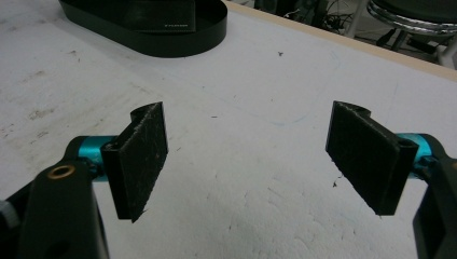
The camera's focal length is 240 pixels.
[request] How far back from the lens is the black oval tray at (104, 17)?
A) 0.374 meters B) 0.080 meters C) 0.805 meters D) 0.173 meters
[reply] A
